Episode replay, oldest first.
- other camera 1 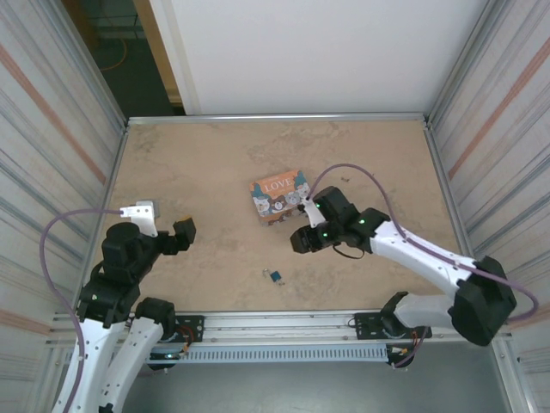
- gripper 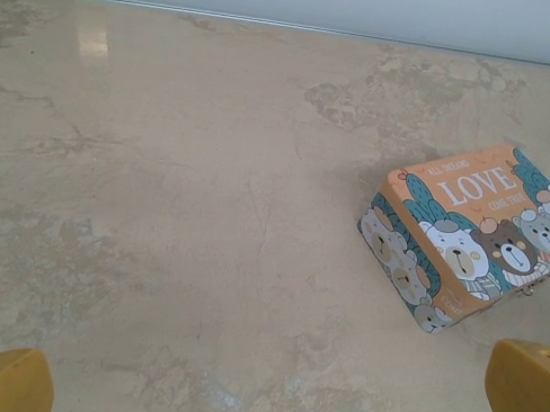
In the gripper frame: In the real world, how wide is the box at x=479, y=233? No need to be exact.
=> About 0.13 m.
